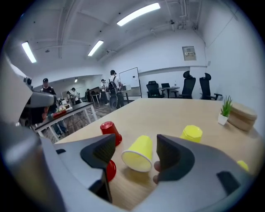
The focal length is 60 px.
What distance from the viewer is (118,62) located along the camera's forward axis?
123.81 inches

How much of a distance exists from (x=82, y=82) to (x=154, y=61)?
16.402ft

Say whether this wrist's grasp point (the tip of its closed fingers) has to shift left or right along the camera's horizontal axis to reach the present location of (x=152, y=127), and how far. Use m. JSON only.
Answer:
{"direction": "right", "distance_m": 0.084}

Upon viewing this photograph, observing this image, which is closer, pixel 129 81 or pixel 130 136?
pixel 130 136

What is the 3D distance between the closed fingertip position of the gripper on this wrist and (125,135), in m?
0.158

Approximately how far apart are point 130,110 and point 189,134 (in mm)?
412

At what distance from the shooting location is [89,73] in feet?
10.891

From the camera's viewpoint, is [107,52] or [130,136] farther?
[107,52]

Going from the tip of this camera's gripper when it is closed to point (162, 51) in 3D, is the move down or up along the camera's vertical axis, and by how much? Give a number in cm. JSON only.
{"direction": "up", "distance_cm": 208.0}

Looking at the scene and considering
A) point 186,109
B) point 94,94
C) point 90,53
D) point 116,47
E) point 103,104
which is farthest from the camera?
point 94,94

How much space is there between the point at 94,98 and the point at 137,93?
154.12 inches

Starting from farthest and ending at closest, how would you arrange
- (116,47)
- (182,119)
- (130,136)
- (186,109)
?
(116,47) > (186,109) > (182,119) > (130,136)

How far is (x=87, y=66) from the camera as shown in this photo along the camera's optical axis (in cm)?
309.9

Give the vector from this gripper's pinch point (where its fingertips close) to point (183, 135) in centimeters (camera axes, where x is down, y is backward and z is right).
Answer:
(2.4, -1.4, 12.6)

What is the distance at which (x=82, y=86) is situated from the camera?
3771 millimetres

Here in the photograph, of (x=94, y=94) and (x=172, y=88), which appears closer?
(x=172, y=88)

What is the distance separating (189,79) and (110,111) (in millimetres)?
2985

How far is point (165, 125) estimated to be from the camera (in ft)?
0.850

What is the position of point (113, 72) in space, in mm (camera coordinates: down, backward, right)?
(-1061, -1875, -718)

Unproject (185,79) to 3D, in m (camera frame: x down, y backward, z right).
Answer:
(-0.707, -1.418, 1.417)

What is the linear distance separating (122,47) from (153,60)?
1.909 m

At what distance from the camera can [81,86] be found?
373.1cm

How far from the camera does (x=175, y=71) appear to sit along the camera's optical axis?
195.8 cm

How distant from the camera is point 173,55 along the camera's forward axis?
1721 millimetres

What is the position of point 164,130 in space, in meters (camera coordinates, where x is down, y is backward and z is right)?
(0.110, -0.229, 0.119)

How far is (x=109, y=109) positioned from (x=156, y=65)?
284.2 cm

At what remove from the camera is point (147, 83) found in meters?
2.768
